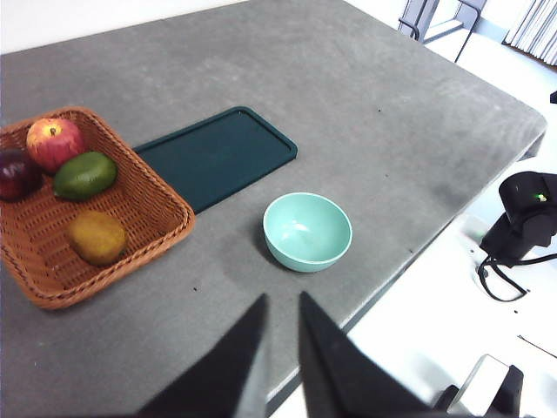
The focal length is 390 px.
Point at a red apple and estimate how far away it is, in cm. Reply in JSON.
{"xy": [55, 143], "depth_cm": 51.9}
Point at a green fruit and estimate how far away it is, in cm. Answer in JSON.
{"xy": [85, 175], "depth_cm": 51.5}
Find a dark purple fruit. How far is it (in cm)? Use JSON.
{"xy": [15, 171], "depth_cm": 49.5}
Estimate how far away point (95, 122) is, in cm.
57.6
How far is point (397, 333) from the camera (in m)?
0.503
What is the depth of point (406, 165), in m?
0.732
